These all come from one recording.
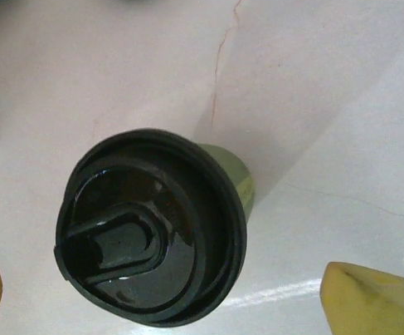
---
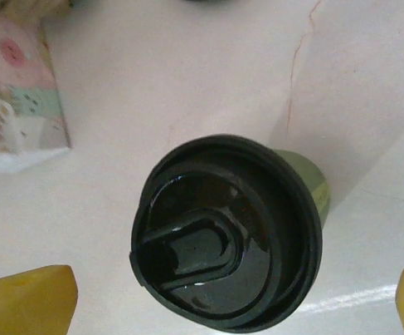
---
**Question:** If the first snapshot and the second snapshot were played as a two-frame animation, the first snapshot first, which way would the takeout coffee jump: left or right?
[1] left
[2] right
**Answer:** 2

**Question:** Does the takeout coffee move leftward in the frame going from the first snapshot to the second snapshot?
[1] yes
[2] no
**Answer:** 2

